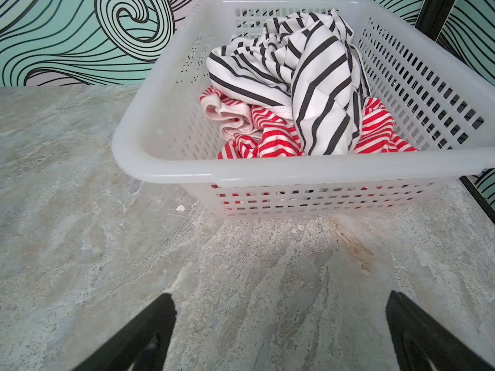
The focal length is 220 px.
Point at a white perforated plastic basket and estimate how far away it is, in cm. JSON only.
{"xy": [472, 131], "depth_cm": 17.0}
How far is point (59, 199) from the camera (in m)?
0.22
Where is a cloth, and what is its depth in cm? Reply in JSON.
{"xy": [316, 93], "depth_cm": 19.1}
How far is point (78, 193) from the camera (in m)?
0.23
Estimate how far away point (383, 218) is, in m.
0.22
